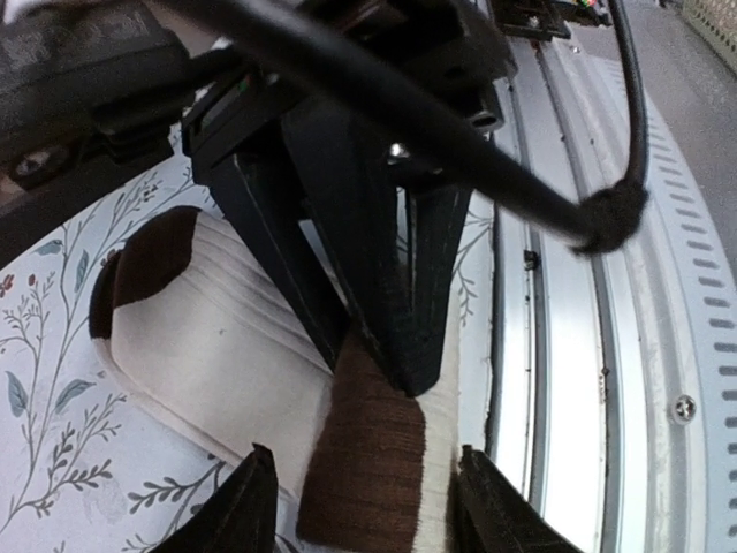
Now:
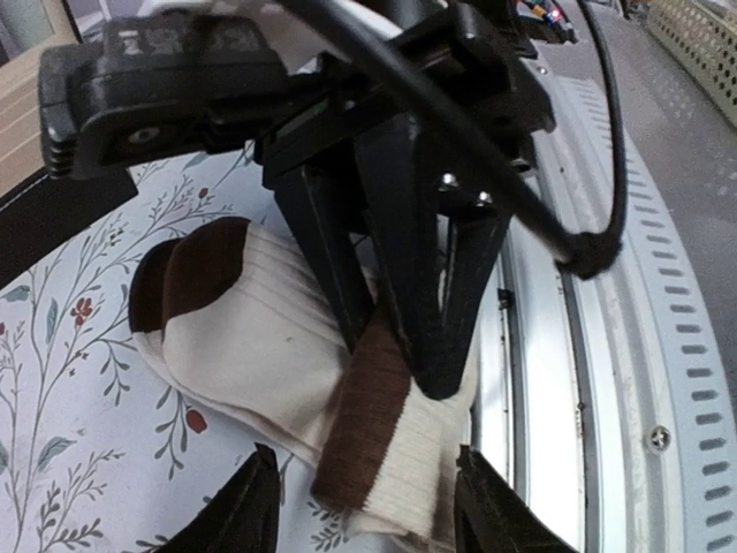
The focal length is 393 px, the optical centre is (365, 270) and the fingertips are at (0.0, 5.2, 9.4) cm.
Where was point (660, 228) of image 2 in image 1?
[689, 203]
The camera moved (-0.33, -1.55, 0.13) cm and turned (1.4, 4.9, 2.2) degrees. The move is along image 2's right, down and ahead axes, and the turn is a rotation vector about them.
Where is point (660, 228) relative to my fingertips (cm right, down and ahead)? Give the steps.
In image 1: (689, 203)
Lens distortion: too large to triangulate
Estimated depth: about 17.6 cm
Right of the camera: about 16.5 cm
Down from the camera: about -2.4 cm
Offset = (right, down, depth) - fingertips = (16.5, -2.4, 17.6) - (0.0, 5.2, 9.4) = (16.5, -7.6, 8.2) cm
Is that point where the fingertips would close? no
